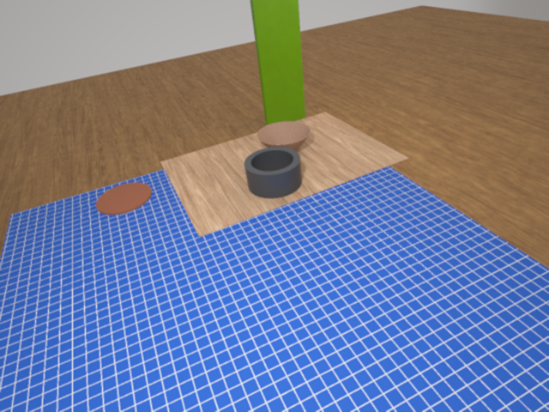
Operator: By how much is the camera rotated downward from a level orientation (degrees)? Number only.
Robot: 36
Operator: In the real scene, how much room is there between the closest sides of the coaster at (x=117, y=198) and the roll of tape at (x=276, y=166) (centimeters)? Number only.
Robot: 18.4
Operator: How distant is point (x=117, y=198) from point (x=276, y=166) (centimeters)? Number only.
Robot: 30.4
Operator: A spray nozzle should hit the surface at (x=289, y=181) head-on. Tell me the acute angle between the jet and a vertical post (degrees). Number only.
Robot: 90
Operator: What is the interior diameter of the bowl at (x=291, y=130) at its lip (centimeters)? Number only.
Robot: 10.8
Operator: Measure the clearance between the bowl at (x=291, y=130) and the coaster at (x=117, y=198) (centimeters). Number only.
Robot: 23.1
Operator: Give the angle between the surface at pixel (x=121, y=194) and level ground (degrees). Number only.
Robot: 0
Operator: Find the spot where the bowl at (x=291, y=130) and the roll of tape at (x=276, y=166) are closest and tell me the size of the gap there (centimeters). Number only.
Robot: 2.1
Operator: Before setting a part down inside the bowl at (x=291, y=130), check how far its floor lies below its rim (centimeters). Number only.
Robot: 3.9
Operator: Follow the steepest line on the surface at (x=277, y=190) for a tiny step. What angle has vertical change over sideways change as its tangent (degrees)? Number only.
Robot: 90
